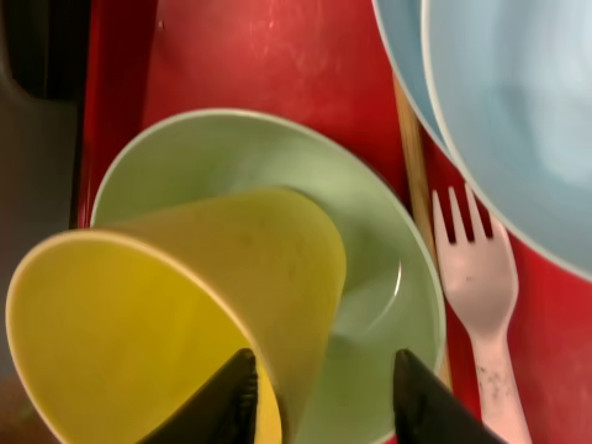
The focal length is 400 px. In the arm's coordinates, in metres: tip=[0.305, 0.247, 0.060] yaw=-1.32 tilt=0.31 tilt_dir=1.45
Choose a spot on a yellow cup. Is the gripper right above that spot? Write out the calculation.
Yellow cup: at (126, 320)
Going straight down, the gripper lands at: (323, 367)
Gap right in the picture ~ -0.059 m
Gap up in the picture ~ 0.001 m
Picture right, in the arm's axes = (cos(yaw), sin(yaw)) = (cos(-1.32), sin(-1.32)) = (0.248, -0.969)
Picture up, in the arm's axes = (-sin(yaw), cos(yaw)) = (0.969, 0.248)
Move = gap right * picture right + gap up * picture up = -0.059 * (0.248, -0.969) + 0.001 * (0.969, 0.248) = (-0.014, 0.057) m
Target = tip + move = (0.305, 0.247) + (-0.014, 0.057) = (0.291, 0.304) m
Length of the move = sqrt((-0.014)**2 + 0.057**2) = 0.059 m
Lined up (within 0.02 m)? 0.059 >= 0.02, so no
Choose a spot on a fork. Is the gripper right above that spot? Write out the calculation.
Fork: at (477, 260)
Going straight down, the gripper lands at: (323, 367)
Gap right in the picture ~ 0.037 m
Gap up in the picture ~ 0.006 m
Picture right, in the arm's axes = (cos(yaw), sin(yaw)) = (cos(-1.32), sin(-1.32)) = (0.248, -0.969)
Picture up, in the arm's axes = (-sin(yaw), cos(yaw)) = (0.969, 0.248)
Move = gap right * picture right + gap up * picture up = 0.037 * (0.248, -0.969) + 0.006 * (0.969, 0.248) = (0.015, -0.034) m
Target = tip + move = (0.305, 0.247) + (0.015, -0.034) = (0.320, 0.213) m
Length of the move = sqrt(0.015**2 + (-0.034)**2) = 0.037 m
Lined up (within 0.02 m)? 0.037 >= 0.02, so no
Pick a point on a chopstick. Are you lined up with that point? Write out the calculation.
Chopstick: at (417, 183)
Going straight down, the gripper lands at: (323, 367)
Gap right in the picture ~ 0.014 m
Gap up in the picture ~ 0.032 m
Picture right, in the arm's axes = (cos(yaw), sin(yaw)) = (cos(-1.32), sin(-1.32)) = (0.248, -0.969)
Picture up, in the arm's axes = (-sin(yaw), cos(yaw)) = (0.969, 0.248)
Move = gap right * picture right + gap up * picture up = 0.014 * (0.248, -0.969) + 0.032 * (0.969, 0.248) = (0.034, -0.006) m
Target = tip + move = (0.305, 0.247) + (0.034, -0.006) = (0.339, 0.241) m
Length of the move = sqrt(0.034**2 + (-0.006)**2) = 0.035 m
Lined up (within 0.02 m)? 0.035 >= 0.02, so no
